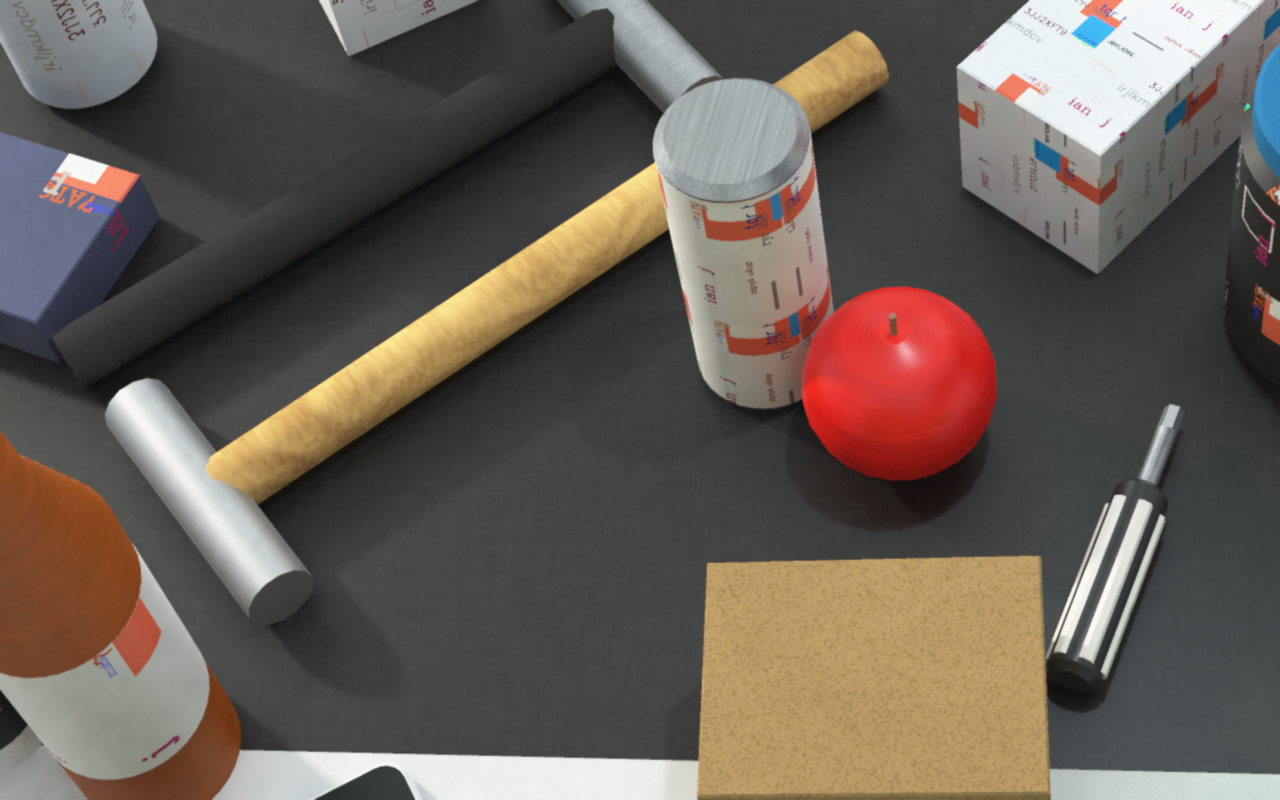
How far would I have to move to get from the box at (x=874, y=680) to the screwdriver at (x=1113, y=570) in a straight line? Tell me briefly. Straight line: 11.1 centimeters.
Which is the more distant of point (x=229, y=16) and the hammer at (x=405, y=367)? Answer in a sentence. Point (x=229, y=16) is further.
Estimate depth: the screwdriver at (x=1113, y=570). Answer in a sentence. The depth is 83.3 centimeters.
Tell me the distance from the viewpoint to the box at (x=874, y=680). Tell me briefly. Around 77.2 centimeters.
